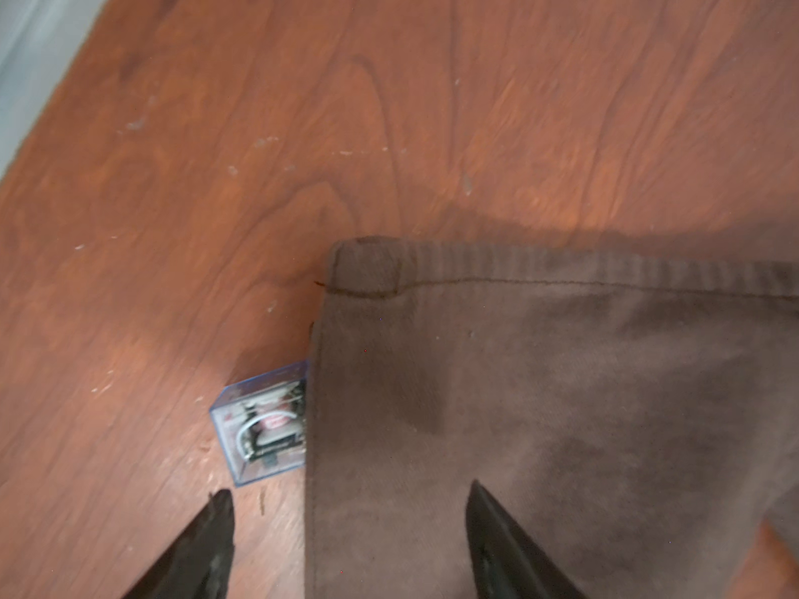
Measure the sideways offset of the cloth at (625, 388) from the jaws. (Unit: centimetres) 11 to the right
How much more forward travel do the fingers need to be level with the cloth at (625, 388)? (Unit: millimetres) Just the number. 45
